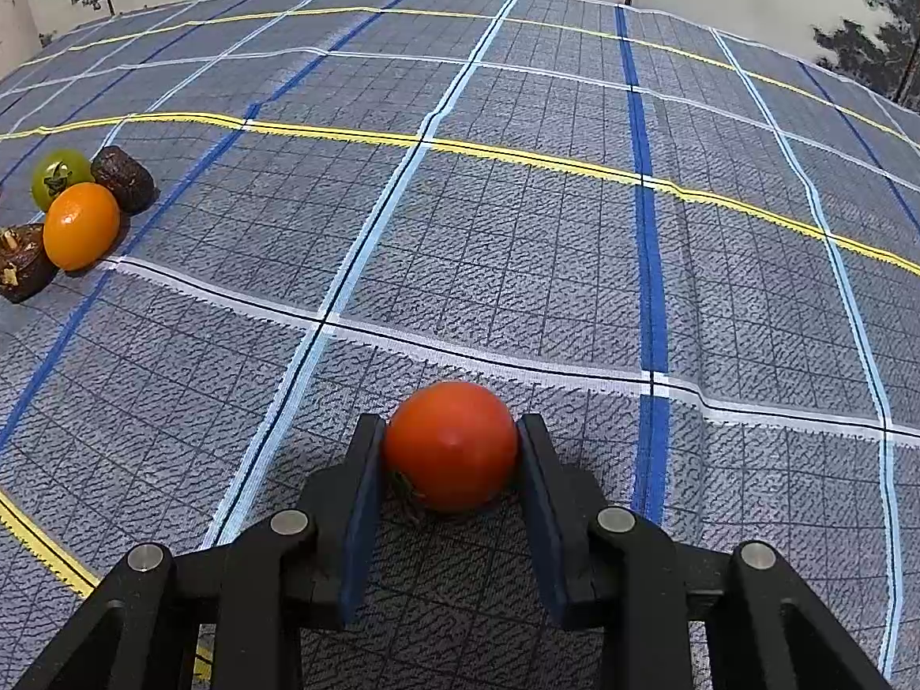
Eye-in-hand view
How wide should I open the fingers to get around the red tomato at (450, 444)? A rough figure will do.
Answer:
29 millimeters
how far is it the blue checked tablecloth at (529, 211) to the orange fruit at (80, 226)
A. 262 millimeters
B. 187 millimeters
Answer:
B
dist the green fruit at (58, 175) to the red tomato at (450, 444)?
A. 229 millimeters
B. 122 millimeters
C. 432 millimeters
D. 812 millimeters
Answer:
A
